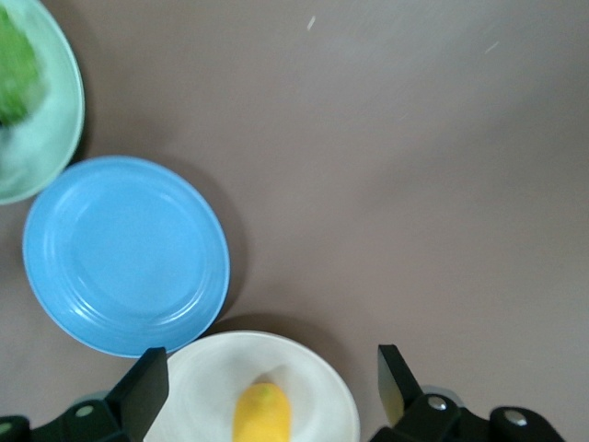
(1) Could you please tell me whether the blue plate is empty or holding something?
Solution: It is empty.
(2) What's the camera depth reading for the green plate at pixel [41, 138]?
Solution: 0.32 m.
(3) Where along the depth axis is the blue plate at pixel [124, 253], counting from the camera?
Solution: 0.35 m.
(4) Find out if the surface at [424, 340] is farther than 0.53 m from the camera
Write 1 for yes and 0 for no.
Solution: 0
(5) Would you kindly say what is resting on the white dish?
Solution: A yellow, lemon-like object.
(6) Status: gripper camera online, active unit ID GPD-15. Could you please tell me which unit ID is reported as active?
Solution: The active unit ID is GPD-15.
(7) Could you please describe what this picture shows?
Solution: The picture shows a green, a blue and a white dish on a plain brownish-grey surface, with a leafy green item on the green one, a yellow object on the white one, and two black gripper fingers at the bottom edge.
